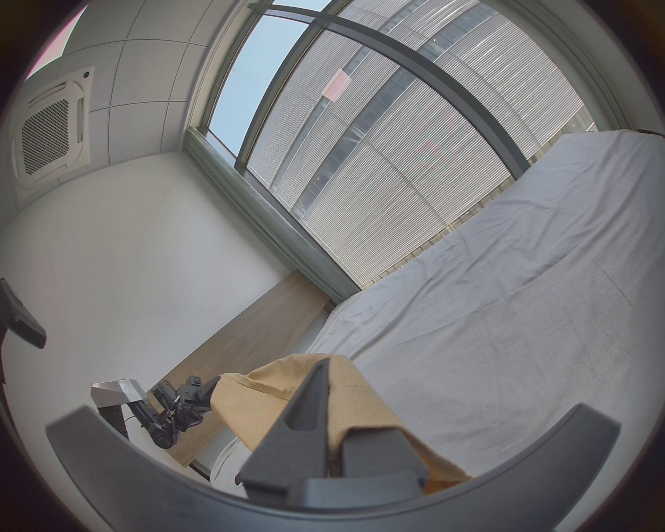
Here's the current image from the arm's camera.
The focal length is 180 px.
pixel [269, 307] distance from viewpoint: 1197 millimetres
depth at pixel [420, 302]: 604 millimetres
depth of pixel [273, 144]: 1315 millimetres
measured depth of pixel [376, 285]: 1189 millimetres
pixel [299, 204] vs pixel [221, 330] nearer: pixel [221, 330]
